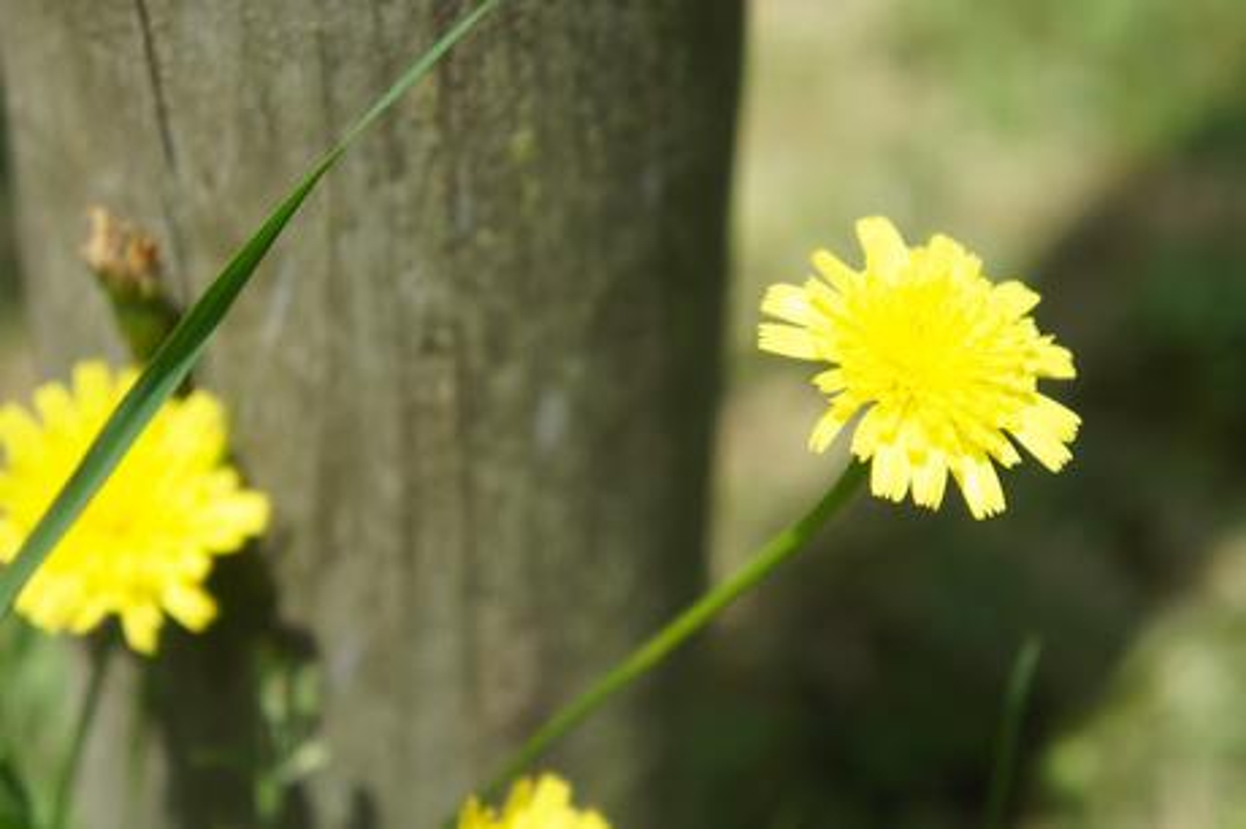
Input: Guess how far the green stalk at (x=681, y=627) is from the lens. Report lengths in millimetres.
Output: 222 mm.
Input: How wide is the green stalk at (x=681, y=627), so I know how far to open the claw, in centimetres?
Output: 0.2 cm.
